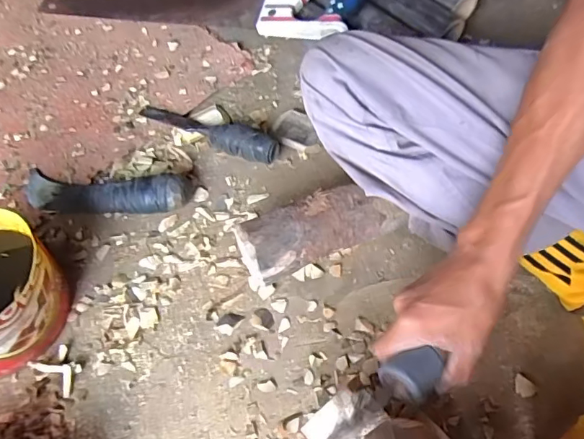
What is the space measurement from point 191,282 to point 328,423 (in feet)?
0.77

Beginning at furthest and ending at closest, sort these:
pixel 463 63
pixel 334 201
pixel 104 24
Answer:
pixel 104 24, pixel 334 201, pixel 463 63

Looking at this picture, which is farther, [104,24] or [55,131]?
[104,24]

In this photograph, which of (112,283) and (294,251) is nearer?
(294,251)

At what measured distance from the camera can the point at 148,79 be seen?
689mm

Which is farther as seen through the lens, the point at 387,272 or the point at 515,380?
the point at 387,272

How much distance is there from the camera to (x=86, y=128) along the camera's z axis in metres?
0.65

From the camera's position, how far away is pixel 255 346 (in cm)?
50.4

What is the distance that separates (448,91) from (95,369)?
0.43 m

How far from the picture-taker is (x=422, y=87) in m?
0.45

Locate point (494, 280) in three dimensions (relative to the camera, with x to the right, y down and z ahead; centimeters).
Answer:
(15.3, 4.6, 37.5)

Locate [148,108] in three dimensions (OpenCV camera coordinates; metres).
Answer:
(-0.189, -0.146, 0.659)

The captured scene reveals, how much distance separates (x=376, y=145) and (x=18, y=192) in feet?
1.42

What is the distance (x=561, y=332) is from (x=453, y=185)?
0.645 feet

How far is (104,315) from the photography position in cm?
52.6

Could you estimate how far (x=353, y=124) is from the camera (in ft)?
1.54

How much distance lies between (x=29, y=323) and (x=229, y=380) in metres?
0.20

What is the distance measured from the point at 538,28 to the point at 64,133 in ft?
2.21

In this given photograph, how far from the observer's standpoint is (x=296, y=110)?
64.7 cm

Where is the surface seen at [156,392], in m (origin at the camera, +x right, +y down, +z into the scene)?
(-0.132, 0.169, 0.486)

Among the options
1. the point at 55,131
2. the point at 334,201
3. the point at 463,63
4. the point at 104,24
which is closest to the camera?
the point at 463,63

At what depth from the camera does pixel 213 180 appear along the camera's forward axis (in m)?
0.61

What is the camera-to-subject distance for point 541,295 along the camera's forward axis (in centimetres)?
51.9
